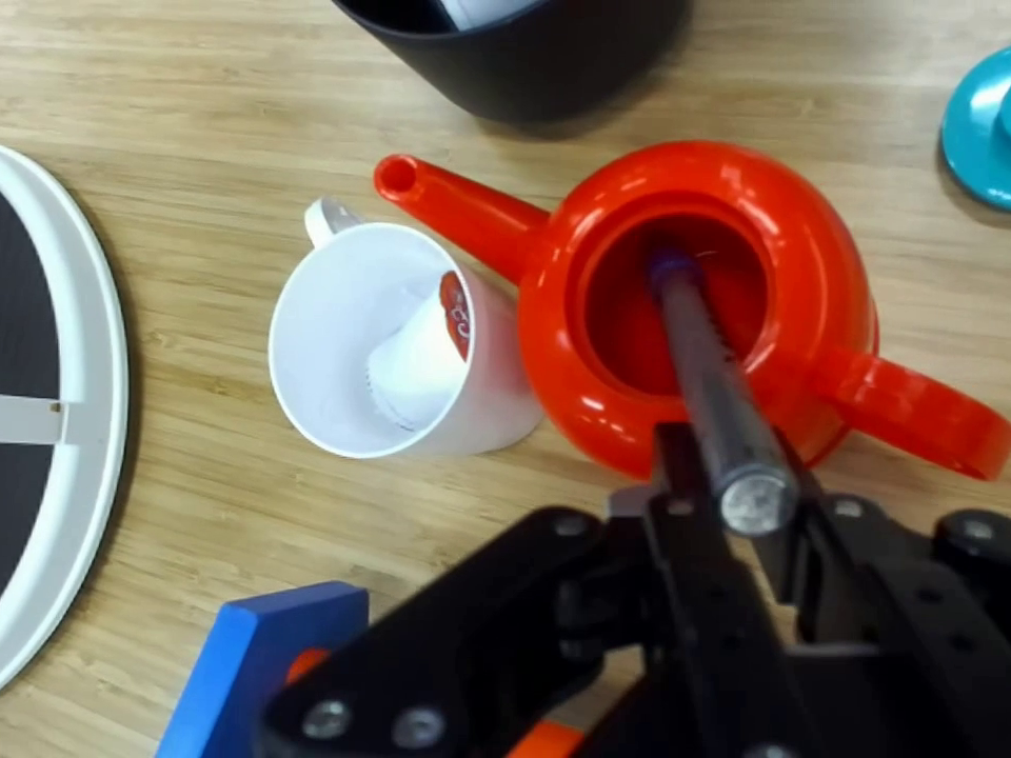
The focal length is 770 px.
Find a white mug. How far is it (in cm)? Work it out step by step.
Pixel: (504, 395)
Endpoints: (378, 457), (445, 250)
Size in pixels = √((445 − 378)² + (457 − 250)²) = 218 px
True size ≈ 7.0 cm
Depth = focal length × true size / size in pixels = 770 × 7.0 / 218 = 24.7 cm
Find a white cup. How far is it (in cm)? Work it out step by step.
Pixel: (422, 362)
Endpoints: (377, 457), (445, 249)
Size in pixels = √((445 − 377)² + (457 − 249)²) = 219 px
True size ≈ 7.0 cm
Depth = focal length × true size / size in pixels = 770 × 7.0 / 219 = 24.6 cm
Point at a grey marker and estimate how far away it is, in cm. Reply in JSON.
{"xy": [712, 384], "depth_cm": 16.4}
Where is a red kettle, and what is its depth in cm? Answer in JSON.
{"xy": [827, 242], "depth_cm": 19.4}
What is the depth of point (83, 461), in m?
0.341
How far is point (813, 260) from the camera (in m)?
0.192
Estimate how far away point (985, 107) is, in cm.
25.1
